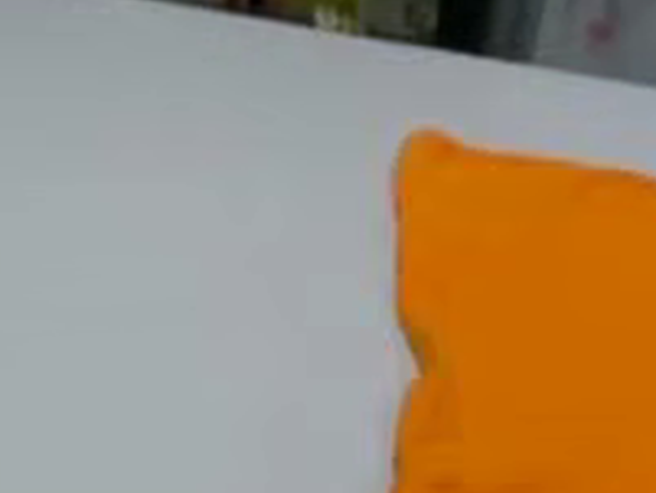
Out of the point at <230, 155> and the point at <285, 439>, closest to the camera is the point at <285, 439>.
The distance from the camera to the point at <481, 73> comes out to 73.9 cm.
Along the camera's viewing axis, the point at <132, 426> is 35.6 cm out.
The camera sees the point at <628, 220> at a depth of 54.7 cm.
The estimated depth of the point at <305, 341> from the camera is 41.5 cm.
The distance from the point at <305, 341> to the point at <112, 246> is 10.0 cm.
